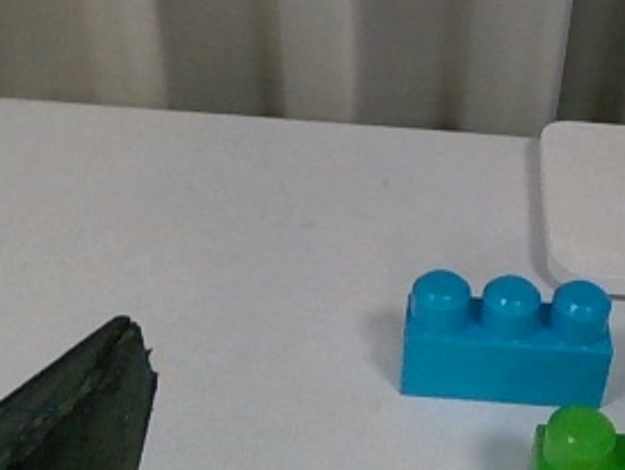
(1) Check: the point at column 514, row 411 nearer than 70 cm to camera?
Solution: Yes
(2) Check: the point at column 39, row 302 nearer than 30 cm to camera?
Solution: No
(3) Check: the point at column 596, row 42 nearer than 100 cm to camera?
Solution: Yes
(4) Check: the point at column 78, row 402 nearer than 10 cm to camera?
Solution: Yes
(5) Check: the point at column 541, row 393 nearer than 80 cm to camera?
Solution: Yes
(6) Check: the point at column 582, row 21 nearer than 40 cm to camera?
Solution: No
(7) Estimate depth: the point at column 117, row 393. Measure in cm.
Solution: 9.3 cm
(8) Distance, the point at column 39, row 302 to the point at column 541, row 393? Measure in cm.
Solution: 26.9 cm
